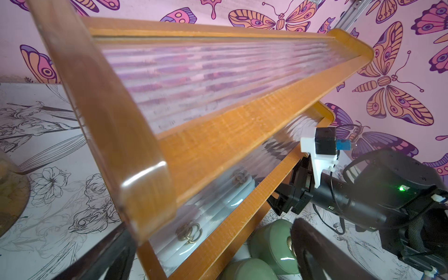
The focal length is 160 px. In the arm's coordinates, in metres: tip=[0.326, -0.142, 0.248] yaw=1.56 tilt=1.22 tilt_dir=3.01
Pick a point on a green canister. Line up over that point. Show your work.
Green canister: pixel (271, 243)
Going straight down, the gripper lands at: (189, 250)
Error right in the image: about 0.155 m
Error up in the image: about 0.027 m
Image right, in the arm's axes = (cos(yaw), sin(yaw)) = (cos(1.56), sin(1.56)) = (0.011, 1.000)
Image up, in the arm's axes = (-sin(yaw), cos(yaw)) = (-1.000, 0.011)
Move = error right * image right + error up * image up = 0.155 * (0.011, 1.000) + 0.027 * (-1.000, 0.011) = (-0.025, 0.155) m
New position = tip + move = (0.326, -0.142) + (-0.025, 0.155) = (0.301, 0.013) m
Length of the move = sqrt((-0.025)^2 + 0.155^2) = 0.157 m
Lined up already (within 0.02 m)? 0.157 >= 0.02, so no
